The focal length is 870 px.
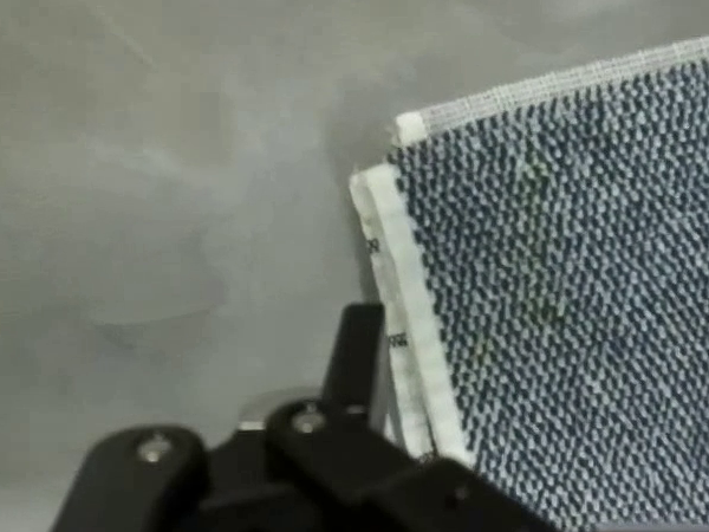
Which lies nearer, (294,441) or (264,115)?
(294,441)

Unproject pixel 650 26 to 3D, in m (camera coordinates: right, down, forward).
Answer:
(0.087, -0.070, 0.244)

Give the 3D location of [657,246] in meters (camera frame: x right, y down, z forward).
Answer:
(0.078, -0.005, 0.216)

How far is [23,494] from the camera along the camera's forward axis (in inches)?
9.53

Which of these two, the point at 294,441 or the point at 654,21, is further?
the point at 654,21

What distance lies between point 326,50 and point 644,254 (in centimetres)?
10.0

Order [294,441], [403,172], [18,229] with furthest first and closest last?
[18,229] → [403,172] → [294,441]

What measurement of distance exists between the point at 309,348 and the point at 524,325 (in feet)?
0.20

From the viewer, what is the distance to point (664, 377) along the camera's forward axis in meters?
0.22

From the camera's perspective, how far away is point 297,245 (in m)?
0.24

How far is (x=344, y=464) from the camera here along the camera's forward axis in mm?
108

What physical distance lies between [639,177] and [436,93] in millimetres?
61

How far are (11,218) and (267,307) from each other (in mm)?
67

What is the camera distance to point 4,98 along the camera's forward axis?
22.4cm

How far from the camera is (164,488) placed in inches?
4.11

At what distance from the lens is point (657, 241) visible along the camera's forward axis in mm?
216

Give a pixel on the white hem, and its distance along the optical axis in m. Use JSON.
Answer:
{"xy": [423, 336], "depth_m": 0.216}

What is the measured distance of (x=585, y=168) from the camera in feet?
0.70
